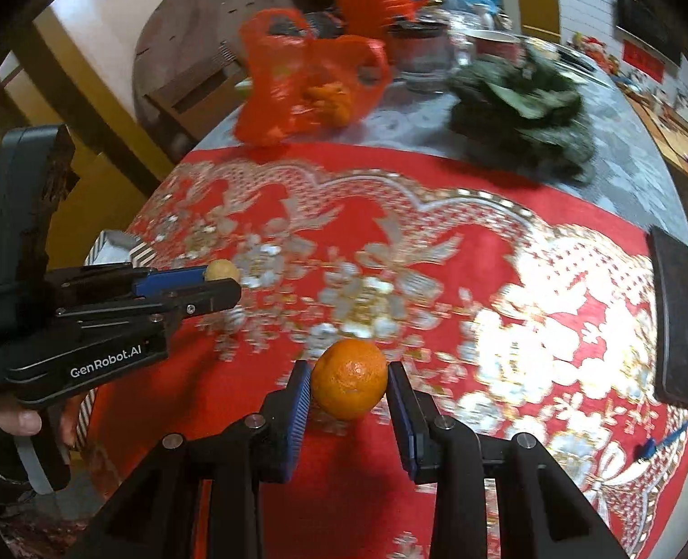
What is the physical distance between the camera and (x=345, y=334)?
187 mm

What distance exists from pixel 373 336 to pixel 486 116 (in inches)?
10.05

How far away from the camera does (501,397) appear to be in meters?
0.137

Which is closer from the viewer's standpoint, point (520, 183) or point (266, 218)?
point (520, 183)

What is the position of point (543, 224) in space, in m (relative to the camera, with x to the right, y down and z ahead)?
(0.163, -0.048, 0.181)

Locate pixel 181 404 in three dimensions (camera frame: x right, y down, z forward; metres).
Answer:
(-0.143, 0.107, 0.195)

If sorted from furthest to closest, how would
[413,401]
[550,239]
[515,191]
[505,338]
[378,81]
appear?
[378,81], [515,191], [550,239], [505,338], [413,401]

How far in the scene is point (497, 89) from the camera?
0.163 meters

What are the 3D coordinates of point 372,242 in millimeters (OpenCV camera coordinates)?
(22, -30, 218)

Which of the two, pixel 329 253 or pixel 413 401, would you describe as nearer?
pixel 413 401

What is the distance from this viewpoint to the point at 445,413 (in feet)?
0.468

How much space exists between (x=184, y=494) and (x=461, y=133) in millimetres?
352

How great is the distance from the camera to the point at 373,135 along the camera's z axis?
30.7 cm

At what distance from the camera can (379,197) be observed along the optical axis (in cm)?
23.9

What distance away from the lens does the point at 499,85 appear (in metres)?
0.183

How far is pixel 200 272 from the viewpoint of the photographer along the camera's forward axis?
169 mm

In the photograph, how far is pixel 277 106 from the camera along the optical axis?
9.36 inches

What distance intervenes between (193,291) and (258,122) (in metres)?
0.285

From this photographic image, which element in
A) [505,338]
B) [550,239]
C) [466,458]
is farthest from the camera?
[550,239]

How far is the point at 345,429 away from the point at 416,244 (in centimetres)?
14.1

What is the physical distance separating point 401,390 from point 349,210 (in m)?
0.180

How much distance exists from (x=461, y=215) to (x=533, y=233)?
0.062 metres

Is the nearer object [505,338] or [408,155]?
[505,338]
